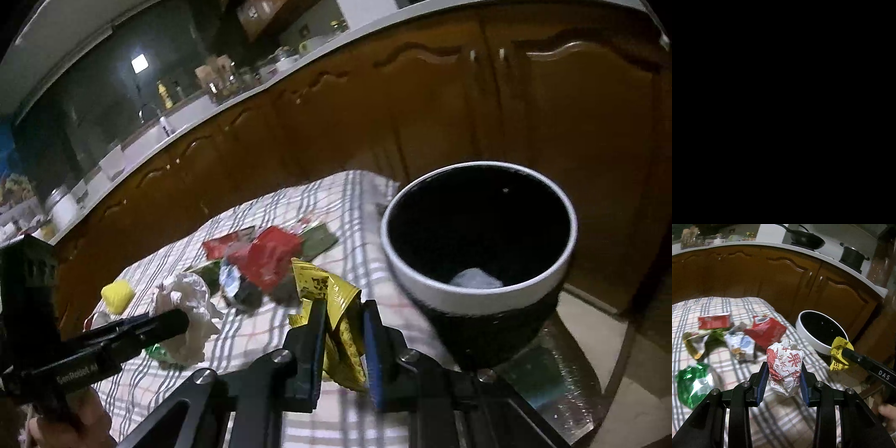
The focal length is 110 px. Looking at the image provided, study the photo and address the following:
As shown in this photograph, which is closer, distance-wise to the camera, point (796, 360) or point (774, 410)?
point (796, 360)

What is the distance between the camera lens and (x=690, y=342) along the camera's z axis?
5.95 inches

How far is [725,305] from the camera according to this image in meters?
0.316

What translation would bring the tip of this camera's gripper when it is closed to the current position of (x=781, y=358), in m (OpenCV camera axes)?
(-0.001, -0.014, -0.024)

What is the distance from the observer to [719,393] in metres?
0.062

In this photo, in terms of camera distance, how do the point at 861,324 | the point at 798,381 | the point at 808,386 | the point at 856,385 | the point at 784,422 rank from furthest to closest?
1. the point at 856,385
2. the point at 861,324
3. the point at 784,422
4. the point at 798,381
5. the point at 808,386

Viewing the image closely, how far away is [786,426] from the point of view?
5.04 inches

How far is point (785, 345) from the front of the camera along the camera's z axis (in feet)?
0.372

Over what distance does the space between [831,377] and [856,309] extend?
0.590 meters

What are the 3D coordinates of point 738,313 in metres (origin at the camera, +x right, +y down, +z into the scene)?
(-0.142, -0.070, 0.308)

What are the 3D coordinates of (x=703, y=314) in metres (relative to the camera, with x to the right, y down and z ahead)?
(-0.252, -0.069, 0.258)

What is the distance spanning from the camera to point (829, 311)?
67.3 centimetres

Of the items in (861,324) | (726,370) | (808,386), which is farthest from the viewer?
(861,324)

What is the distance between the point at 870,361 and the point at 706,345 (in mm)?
315

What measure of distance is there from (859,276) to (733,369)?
0.730 meters

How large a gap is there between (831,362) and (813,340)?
10.7cm

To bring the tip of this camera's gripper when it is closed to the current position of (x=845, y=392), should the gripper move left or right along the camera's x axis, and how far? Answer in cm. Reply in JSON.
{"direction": "right", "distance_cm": 5.1}

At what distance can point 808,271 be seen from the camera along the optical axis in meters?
0.579

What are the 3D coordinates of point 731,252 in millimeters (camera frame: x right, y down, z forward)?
(-481, -771, 665)

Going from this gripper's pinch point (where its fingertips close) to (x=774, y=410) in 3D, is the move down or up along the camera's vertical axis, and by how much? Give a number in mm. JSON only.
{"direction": "down", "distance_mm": 87}

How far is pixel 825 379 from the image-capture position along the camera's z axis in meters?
0.213

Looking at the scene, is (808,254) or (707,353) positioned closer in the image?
(707,353)

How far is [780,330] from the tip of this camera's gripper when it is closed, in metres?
0.103

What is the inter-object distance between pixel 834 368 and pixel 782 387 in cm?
11.7

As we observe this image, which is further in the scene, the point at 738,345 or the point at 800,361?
the point at 738,345

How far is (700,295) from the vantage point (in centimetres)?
107.5

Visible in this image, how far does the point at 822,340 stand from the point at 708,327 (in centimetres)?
42.8
